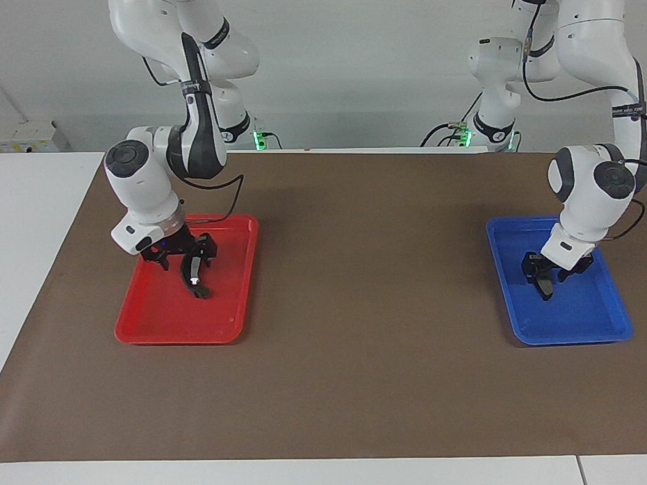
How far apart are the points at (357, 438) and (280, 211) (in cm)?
57.7
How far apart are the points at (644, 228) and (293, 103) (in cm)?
139.0
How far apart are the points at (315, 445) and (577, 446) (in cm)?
48.9
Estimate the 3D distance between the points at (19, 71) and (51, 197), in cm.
93.7
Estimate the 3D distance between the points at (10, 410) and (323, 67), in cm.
144.1
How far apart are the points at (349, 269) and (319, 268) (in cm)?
7.3
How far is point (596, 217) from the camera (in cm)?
73.9
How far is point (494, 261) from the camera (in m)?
1.02
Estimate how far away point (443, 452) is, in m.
0.79
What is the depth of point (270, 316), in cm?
94.3
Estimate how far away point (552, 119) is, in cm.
197.9
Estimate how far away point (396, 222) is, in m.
1.10
